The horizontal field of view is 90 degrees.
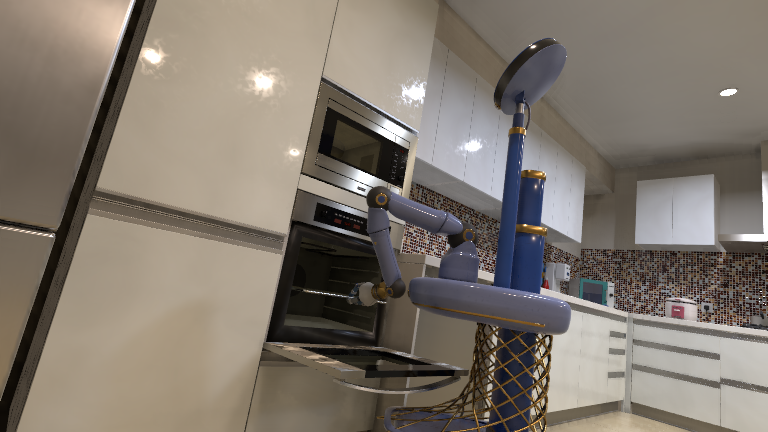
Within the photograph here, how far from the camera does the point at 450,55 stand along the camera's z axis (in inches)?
97.15

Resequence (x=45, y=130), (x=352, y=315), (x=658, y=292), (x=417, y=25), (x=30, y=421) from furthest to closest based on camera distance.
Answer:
1. (x=658, y=292)
2. (x=417, y=25)
3. (x=352, y=315)
4. (x=30, y=421)
5. (x=45, y=130)

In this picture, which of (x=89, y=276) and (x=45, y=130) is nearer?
(x=45, y=130)

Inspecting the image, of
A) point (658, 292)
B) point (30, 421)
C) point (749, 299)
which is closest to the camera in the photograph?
point (30, 421)

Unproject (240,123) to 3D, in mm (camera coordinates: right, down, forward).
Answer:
(-501, -323, 1341)

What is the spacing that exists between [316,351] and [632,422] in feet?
9.85

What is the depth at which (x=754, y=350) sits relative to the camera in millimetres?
2918

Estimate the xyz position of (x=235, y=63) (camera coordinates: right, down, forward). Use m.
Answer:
(-0.517, -0.530, 1.337)

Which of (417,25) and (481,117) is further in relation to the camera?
(481,117)

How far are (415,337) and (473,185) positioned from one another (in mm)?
1263

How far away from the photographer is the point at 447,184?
2.64 meters

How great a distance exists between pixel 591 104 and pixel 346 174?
106.80 inches

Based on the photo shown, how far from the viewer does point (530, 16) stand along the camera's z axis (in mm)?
2480

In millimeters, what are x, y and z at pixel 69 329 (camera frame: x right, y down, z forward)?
(-828, 299, 1013)

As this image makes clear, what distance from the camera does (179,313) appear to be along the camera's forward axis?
1.19m

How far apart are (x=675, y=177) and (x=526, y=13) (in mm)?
2885

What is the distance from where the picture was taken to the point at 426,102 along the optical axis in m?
2.29

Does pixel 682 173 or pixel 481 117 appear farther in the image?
pixel 682 173

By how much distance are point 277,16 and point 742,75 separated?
10.393 feet

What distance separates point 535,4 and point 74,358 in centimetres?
278.9

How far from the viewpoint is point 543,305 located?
45.88 inches

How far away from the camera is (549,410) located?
2.46m

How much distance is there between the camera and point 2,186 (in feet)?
2.74
